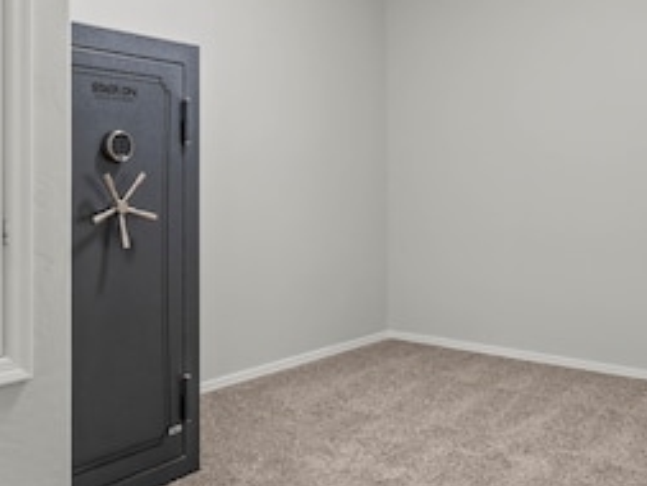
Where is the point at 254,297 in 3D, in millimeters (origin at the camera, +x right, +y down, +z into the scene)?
(-396, 292, 4131)

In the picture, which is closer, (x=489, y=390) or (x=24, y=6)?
(x=24, y=6)

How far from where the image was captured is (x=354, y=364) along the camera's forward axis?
14.7ft

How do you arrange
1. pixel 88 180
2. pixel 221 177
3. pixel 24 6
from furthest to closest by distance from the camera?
pixel 221 177, pixel 88 180, pixel 24 6

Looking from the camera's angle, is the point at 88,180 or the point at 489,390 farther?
the point at 489,390

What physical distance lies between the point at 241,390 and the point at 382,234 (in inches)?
66.5

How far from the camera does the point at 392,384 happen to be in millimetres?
4049

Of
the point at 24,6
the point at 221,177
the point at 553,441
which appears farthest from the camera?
the point at 221,177

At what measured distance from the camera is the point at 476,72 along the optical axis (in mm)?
4702

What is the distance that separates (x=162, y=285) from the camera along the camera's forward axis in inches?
105

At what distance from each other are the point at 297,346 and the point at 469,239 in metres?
1.30

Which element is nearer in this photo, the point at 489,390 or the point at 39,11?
the point at 39,11

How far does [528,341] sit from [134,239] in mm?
2886

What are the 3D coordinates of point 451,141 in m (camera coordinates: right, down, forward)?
(0.80, -0.66, 4.85)

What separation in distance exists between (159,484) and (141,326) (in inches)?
22.1

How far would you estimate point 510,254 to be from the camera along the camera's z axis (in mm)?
4686

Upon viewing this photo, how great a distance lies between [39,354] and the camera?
175 cm

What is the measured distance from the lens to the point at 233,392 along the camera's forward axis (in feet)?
12.7

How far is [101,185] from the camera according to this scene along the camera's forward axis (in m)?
2.42

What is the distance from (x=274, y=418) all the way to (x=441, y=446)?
762 mm

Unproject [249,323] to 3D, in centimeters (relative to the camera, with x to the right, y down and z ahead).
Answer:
(-42, 43, 410)

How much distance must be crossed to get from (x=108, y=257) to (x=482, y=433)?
1.79 metres

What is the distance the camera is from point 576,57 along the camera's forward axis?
171 inches
